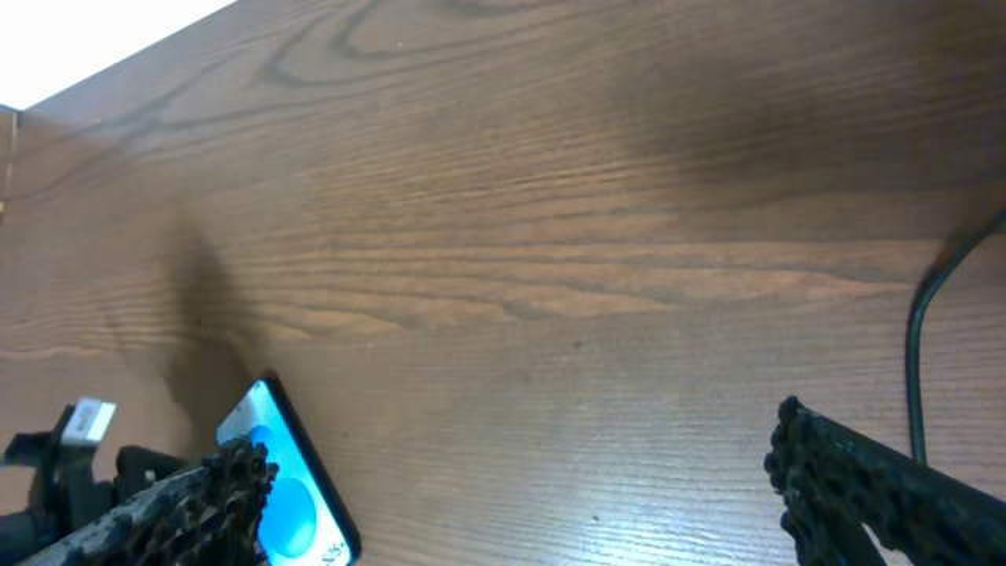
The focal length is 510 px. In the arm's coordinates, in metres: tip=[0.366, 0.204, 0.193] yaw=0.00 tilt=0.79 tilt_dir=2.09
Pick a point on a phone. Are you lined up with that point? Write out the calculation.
Phone: pixel (308, 535)
Going straight down, the gripper lands at: (667, 427)
Error right in the image ≈ -0.242 m
Error up in the image ≈ -0.079 m
Image right, in the arm's axes = (cos(yaw), sin(yaw)) = (cos(0.00), sin(0.00)) = (1.000, 0.000)
Image up, in the arm's axes = (-sin(yaw), cos(yaw)) = (0.000, 1.000)
Move = error right × image right + error up × image up = -0.242 × (1.000, 0.000) + (-0.079) × (0.000, 1.000) = (-0.242, -0.079) m
Goal = tip + move = (0.366, 0.204) + (-0.242, -0.079) = (0.124, 0.125) m
Length of the move = √((-0.242)² + (-0.079)²) = 0.255 m
Lined up (within 0.02 m)? 0.255 ≥ 0.02, so no
